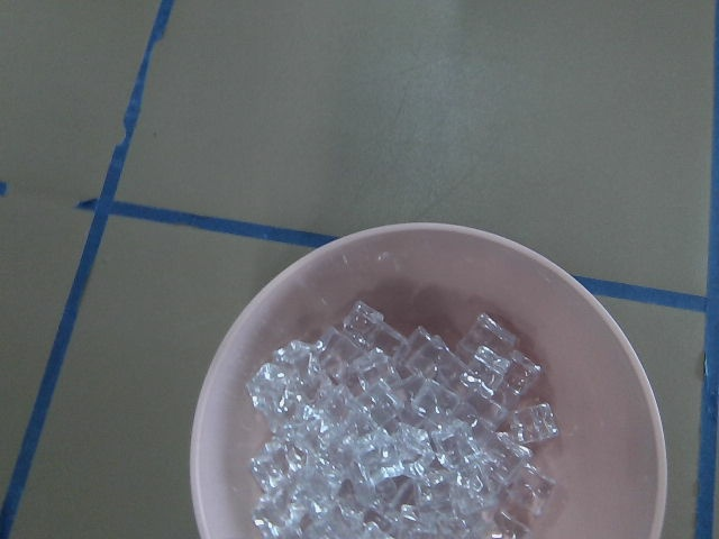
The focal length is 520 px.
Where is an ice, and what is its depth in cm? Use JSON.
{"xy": [533, 423], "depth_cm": 28.5}
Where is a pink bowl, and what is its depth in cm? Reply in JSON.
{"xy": [433, 275], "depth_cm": 28.0}
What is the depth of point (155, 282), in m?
0.341
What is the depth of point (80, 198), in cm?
35.6
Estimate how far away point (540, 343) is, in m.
0.280
